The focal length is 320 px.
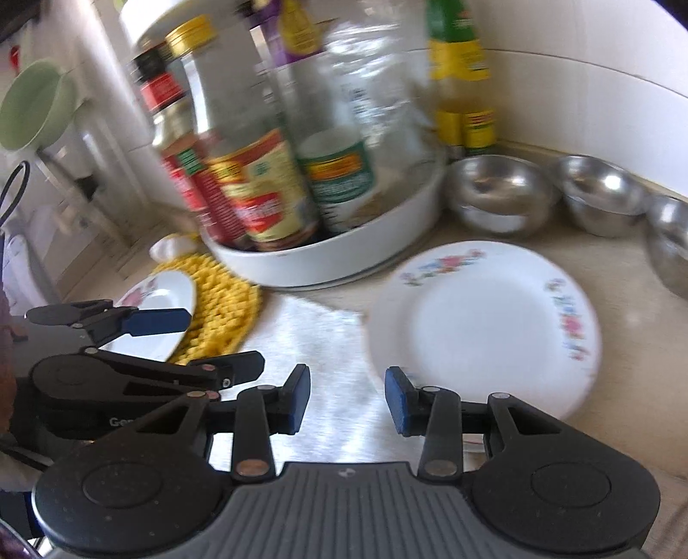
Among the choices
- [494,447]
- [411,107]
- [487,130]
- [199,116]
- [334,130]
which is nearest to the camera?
[494,447]

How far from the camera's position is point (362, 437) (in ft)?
0.645

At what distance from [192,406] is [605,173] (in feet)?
1.383

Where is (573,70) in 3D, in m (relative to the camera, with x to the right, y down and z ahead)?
(0.258, -0.259, 0.219)

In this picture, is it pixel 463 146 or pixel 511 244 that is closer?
pixel 511 244

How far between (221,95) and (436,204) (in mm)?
222

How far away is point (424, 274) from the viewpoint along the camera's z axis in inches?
10.48

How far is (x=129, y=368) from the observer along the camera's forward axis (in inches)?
4.65

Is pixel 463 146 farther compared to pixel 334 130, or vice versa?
pixel 463 146

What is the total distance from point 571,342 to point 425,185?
20.5cm

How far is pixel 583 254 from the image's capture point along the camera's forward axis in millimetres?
257

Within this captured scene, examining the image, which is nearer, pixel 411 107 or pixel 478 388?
pixel 478 388

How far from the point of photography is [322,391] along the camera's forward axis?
23.3 cm

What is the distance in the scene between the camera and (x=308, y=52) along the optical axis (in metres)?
0.180

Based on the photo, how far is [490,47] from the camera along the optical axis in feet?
0.866

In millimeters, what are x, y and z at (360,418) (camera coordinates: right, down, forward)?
(11, 79, 205)

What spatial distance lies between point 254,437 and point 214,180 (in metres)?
0.255

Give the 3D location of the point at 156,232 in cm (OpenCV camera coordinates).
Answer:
(-32.8, -11.8, 48.5)

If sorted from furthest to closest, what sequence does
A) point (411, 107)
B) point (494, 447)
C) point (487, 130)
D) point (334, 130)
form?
point (487, 130), point (411, 107), point (334, 130), point (494, 447)

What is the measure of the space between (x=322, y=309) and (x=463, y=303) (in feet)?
0.404

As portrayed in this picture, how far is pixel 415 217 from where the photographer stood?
0.286 m

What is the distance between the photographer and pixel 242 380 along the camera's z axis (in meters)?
0.161

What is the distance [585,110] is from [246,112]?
1.206ft
